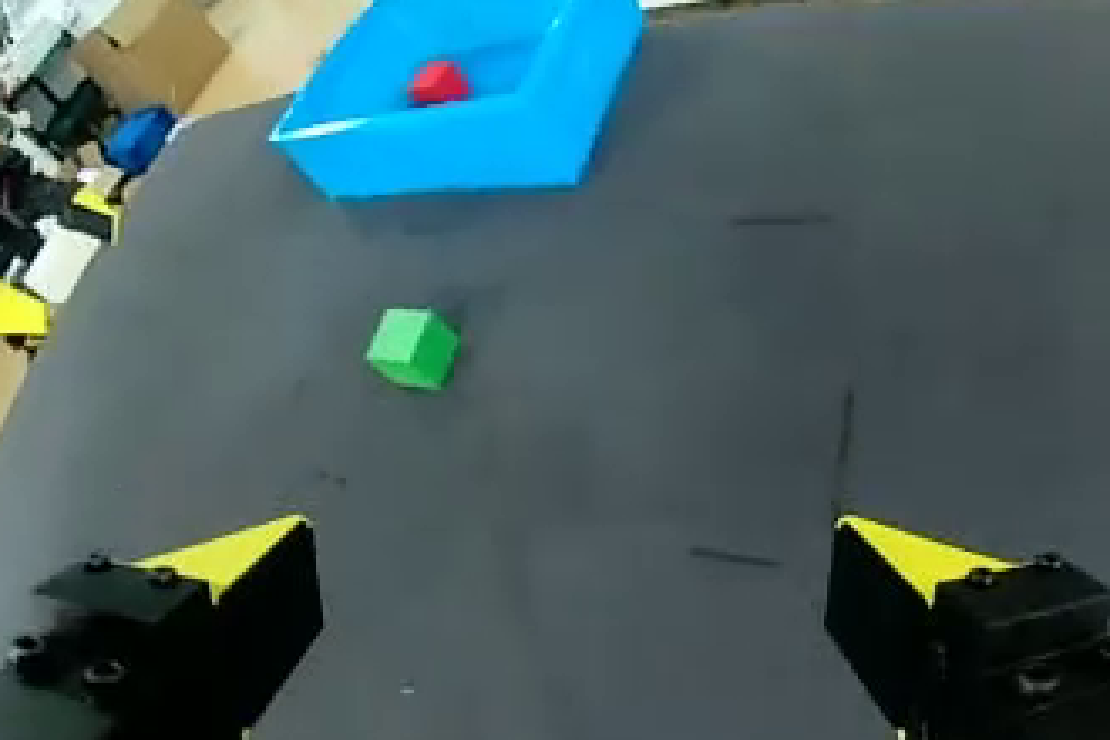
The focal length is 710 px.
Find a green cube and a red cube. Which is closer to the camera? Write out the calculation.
Green cube: at (412, 348), depth ≈ 33.9 cm
Red cube: at (435, 85), depth ≈ 47.5 cm
Depths: 33.9 < 47.5
Answer: green cube
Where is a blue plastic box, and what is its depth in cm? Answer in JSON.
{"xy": [482, 153], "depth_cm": 39.9}
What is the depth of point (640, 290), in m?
0.339
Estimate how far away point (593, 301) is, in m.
0.348
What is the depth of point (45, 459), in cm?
48.8
